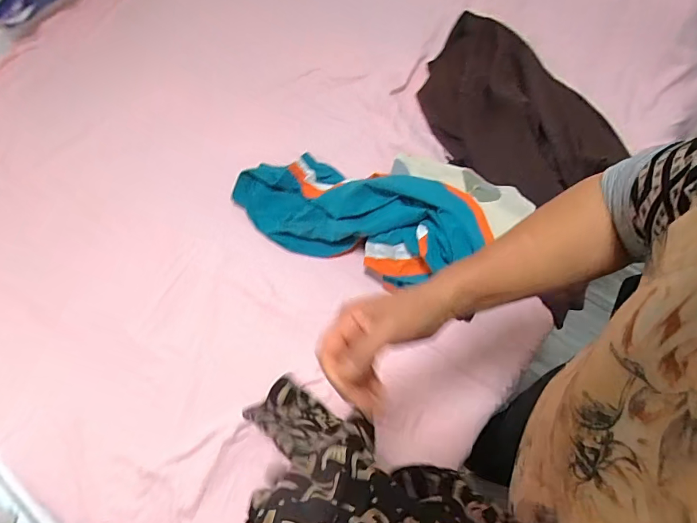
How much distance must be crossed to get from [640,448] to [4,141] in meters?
1.406

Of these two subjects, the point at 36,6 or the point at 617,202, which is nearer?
the point at 617,202

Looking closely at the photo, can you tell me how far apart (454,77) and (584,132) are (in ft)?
1.120

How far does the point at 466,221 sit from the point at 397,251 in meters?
0.142

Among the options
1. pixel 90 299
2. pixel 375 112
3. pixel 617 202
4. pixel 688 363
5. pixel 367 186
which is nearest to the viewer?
pixel 688 363

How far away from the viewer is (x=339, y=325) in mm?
367

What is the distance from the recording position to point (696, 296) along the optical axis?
201 millimetres

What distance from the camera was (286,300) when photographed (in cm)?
88.1

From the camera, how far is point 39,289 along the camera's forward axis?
931 millimetres

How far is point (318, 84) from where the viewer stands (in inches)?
41.86

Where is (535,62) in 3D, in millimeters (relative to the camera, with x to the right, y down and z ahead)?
(473, -502, 1069)

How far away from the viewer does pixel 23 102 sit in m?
1.108

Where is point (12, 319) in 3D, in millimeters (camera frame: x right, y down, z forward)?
(-689, 120, 905)

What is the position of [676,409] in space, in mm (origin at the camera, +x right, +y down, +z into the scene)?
(168, 76, 216)

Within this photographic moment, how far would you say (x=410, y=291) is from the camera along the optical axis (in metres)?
0.369

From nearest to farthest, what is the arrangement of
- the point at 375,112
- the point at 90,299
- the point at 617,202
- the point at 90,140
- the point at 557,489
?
the point at 557,489
the point at 617,202
the point at 90,299
the point at 375,112
the point at 90,140

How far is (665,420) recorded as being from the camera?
220mm

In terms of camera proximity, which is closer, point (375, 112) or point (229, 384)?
point (229, 384)

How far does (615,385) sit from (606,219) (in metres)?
0.195

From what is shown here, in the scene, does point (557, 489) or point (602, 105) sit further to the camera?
point (602, 105)

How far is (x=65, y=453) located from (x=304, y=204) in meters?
0.645

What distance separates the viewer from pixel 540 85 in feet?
3.415

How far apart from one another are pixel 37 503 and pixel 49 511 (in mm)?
28
